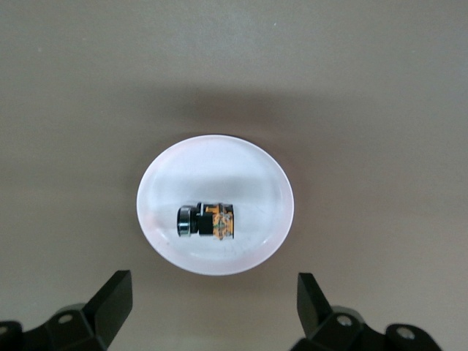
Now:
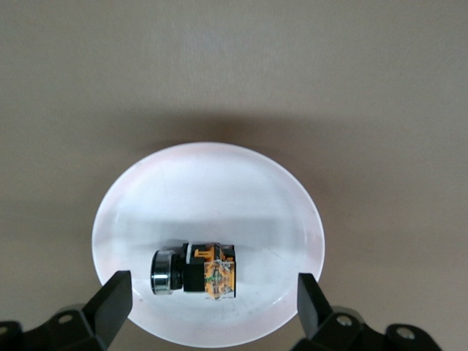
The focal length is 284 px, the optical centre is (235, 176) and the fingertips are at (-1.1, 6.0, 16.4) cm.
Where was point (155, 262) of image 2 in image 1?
[179, 216]
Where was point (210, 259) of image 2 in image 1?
[217, 213]
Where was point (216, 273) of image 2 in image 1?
[221, 222]
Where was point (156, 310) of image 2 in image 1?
[179, 249]
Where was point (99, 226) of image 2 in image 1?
[140, 193]
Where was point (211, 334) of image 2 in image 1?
[218, 266]
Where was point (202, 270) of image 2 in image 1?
[211, 220]
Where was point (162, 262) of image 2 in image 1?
[184, 215]
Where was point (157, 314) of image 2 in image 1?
[180, 252]
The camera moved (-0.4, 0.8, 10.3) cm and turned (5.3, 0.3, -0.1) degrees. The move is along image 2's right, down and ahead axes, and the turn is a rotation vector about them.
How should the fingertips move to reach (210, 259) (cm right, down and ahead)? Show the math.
Match in image 1: (217, 213)
Lens distortion: small
With the camera's turn undone = (217, 213) rotated by (-5.3, -0.3, 0.1) degrees = (215, 240)
Shift in y = 240 - 259 = -19 px
Pixels from centre = 240 - 176 = 64 px
Depth = (focal length * move down - pixels from centre * move ahead) / shift = (284 * 0.8 - 64 * 10.3) / (-19) = (227.2 - 659.2) / (-19) = -432 / (-19) = 22.7 cm
Right of the camera = (x - centre x) * depth / focal length = (210 - 235) * 22.7 / 284 = -2.0 cm
Down from the camera = (y - centre y) * depth / focal length = (259 - 176) * 22.7 / 284 = 6.6 cm
From the fingertips = (right, down, depth) - fingertips = (-2.0, 6.6, 22.7) - (-1.1, 6.0, 16.4) = (-0.9, 0.6, 6.3) cm
Between the fingers? no
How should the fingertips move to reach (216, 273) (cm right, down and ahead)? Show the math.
Match in image 1: (221, 222)
Lens distortion: small
With the camera's turn undone = (221, 222) rotated by (-5.3, -0.3, 0.1) degrees = (219, 249)
Shift in y = 249 - 273 = -24 px
Pixels from centre = 249 - 176 = 73 px
Depth = (focal length * move down - pixels from centre * move ahead) / shift = (284 * 0.8 - 73 * 10.3) / (-24) = (227.2 - 751.9) / (-24) = -524.7 / (-24) = 21.9 cm
Right of the camera = (x - centre x) * depth / focal length = (216 - 235) * 21.9 / 284 = -1.5 cm
Down from the camera = (y - centre y) * depth / focal length = (273 - 176) * 21.9 / 284 = 7.5 cm
From the fingertips = (right, down, depth) - fingertips = (-1.5, 7.5, 21.9) - (-1.1, 6.0, 16.4) = (-0.4, 1.5, 5.5) cm
Between the fingers? no
